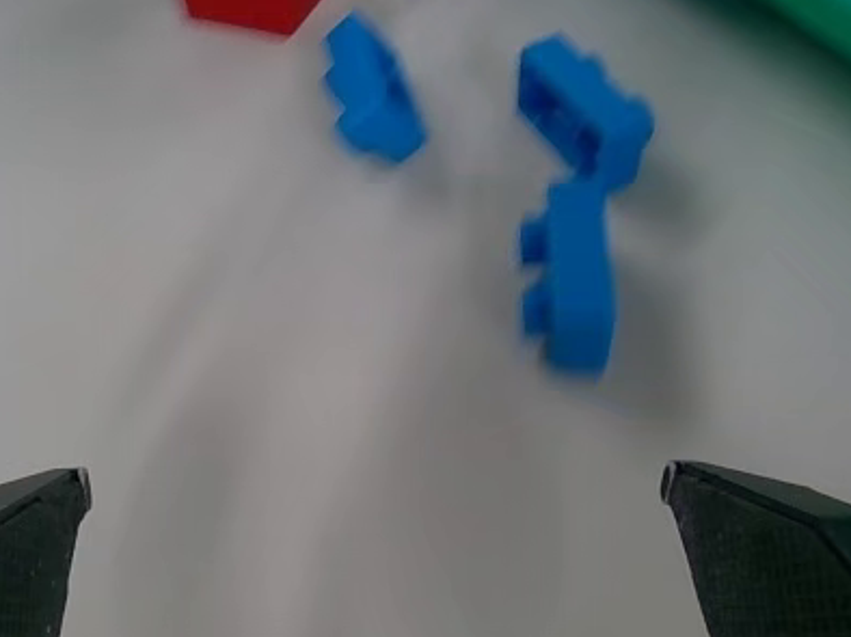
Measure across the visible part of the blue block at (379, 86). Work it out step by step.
True size ~ 1.4 cm
Opposite edges: (340, 102), (402, 77)
Size in the image = sqrt((402 - 340)**2 + (102 - 77)**2) = 67 px
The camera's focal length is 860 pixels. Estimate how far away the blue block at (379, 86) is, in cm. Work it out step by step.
Depth = focal length * true size / size in the image = 860 * 1.4 / 67 = 18.0 cm
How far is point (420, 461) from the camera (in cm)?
14.3
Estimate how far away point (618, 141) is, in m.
0.16
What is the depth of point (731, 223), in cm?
16.2
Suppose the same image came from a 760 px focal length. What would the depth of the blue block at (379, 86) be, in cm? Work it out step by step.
Depth = focal length * true size / size in the image = 760 * 1.4 / 67 = 15.9 cm
